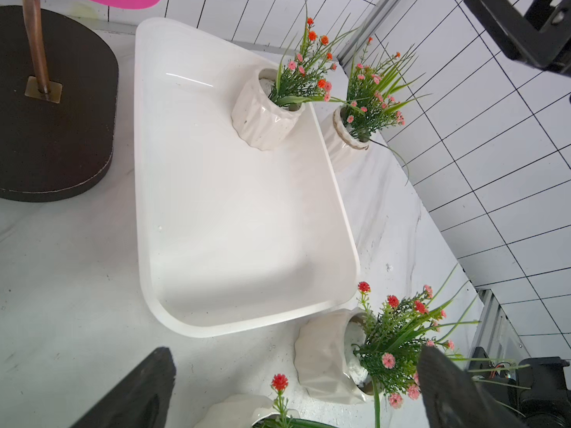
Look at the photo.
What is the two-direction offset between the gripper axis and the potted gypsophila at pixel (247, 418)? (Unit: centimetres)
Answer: left by 3.1 cm, down by 13.3 cm
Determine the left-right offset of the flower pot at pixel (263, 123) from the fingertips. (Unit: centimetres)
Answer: left by 3.5 cm
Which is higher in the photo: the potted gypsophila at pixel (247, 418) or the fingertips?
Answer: the fingertips
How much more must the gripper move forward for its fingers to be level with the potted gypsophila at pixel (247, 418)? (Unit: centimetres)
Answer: 4.7 cm
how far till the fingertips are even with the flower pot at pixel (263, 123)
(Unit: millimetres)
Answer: 322 mm
